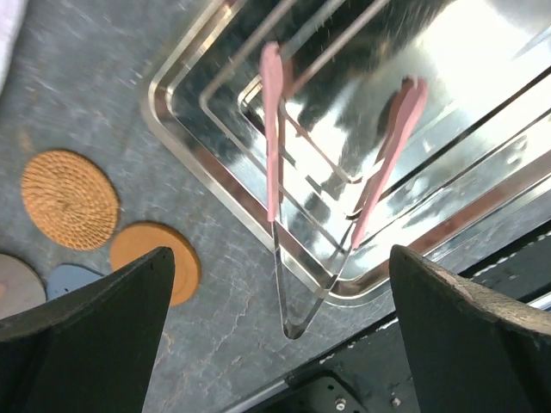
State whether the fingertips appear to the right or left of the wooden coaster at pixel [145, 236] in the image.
Right.
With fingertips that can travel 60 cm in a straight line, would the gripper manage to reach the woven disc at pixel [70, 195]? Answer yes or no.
Yes.
